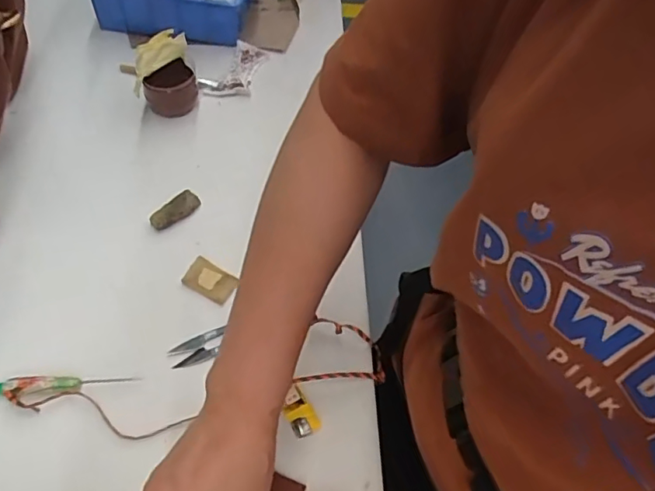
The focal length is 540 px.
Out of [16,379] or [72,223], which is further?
[72,223]

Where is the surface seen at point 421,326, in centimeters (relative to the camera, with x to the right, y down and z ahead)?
(7.0, 6.1, 41.2)

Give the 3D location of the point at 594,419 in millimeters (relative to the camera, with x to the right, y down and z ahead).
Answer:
(107, 70, 225)

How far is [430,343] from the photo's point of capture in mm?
393

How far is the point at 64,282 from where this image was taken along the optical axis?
19.03 inches

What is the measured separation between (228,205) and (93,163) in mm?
156

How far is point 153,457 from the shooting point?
16.49 inches

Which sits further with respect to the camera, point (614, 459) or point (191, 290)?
point (191, 290)

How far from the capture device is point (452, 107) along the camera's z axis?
0.316 metres

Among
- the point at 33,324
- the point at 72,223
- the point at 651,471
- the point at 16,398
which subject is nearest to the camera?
the point at 651,471

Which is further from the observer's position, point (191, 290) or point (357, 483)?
point (191, 290)

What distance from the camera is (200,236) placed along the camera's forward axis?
0.537 metres

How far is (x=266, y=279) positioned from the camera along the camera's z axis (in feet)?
1.110

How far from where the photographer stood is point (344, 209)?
348mm

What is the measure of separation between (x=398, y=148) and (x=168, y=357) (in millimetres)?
268

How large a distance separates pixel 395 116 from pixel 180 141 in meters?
0.358

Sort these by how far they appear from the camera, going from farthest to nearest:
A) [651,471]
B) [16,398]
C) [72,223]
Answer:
[72,223] > [16,398] > [651,471]

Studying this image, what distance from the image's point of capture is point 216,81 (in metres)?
0.653

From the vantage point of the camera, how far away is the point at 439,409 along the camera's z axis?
14.40 inches

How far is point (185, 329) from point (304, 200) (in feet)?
0.700

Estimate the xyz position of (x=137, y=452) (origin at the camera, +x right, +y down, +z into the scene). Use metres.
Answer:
(-0.150, 0.163, 0.419)

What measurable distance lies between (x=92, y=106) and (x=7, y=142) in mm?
100

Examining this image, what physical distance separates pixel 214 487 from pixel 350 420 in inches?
6.28
